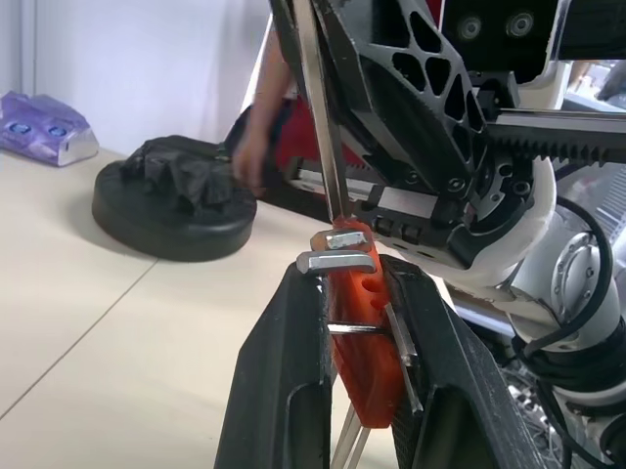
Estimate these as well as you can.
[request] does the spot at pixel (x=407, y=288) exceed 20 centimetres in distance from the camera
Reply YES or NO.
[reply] NO.
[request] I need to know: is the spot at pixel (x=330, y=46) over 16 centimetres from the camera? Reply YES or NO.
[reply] NO.
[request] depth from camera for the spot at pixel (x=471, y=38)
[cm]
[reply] Roughly 12.1 centimetres.
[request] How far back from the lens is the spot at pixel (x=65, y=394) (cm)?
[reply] Roughly 26.0 centimetres.
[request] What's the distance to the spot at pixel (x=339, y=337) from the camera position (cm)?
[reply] Roughly 8.0 centimetres.
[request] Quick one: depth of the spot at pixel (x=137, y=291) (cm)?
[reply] Roughly 37.3 centimetres.
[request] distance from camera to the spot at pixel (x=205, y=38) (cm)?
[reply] Roughly 88.8 centimetres.
